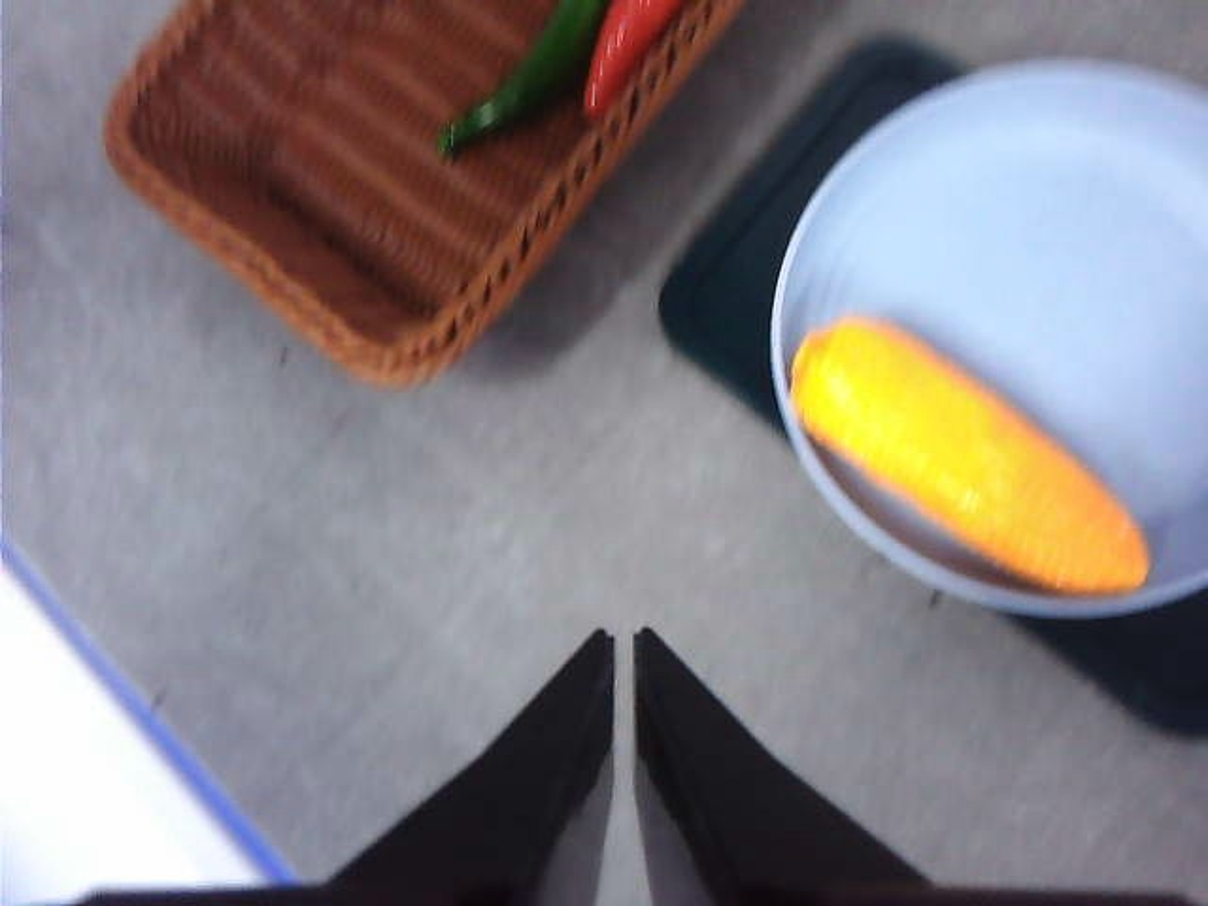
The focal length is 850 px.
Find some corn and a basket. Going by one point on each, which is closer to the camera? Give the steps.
Corn: pixel (963, 459), depth ≈ 29.2 cm
Basket: pixel (323, 210), depth ≈ 39.1 cm
Comparison: 29.2 < 39.1
Closer to the camera: corn
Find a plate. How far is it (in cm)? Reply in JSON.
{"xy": [1020, 210], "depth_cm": 34.6}
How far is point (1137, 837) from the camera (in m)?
0.304
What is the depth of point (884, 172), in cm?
34.6
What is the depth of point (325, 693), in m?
0.362
